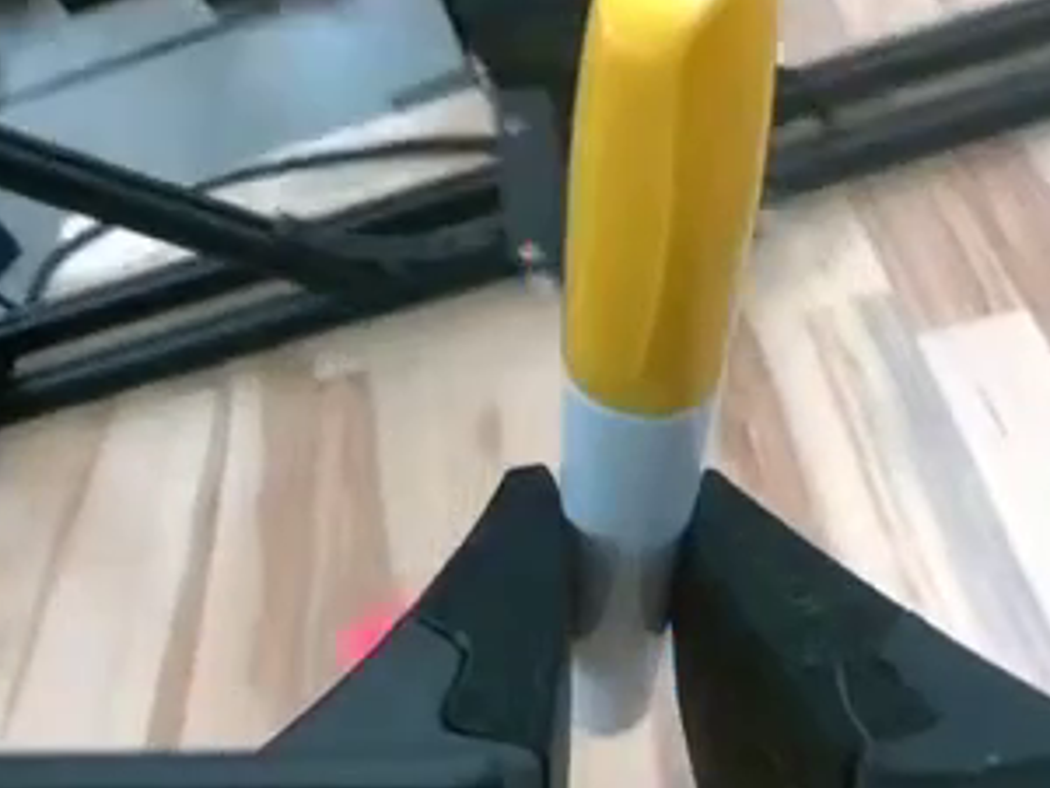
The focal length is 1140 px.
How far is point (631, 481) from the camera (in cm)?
8.4
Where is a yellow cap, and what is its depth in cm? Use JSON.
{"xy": [680, 47], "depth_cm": 6.2}
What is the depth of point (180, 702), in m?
0.442
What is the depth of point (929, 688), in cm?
6.4
